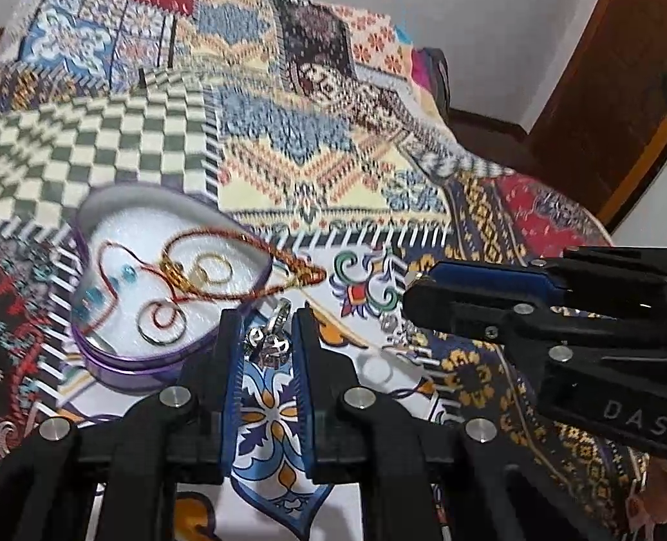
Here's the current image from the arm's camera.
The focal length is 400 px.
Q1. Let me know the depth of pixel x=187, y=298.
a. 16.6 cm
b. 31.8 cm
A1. a.

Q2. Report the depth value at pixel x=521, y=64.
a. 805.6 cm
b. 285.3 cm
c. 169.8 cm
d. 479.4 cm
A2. c.

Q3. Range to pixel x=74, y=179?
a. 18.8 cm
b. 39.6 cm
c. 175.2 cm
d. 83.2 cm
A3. a.

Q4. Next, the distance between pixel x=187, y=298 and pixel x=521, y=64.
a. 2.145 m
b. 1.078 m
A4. a.

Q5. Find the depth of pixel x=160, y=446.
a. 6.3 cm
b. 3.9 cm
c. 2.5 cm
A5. a.

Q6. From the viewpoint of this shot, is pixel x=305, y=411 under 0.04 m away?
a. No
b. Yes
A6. a.

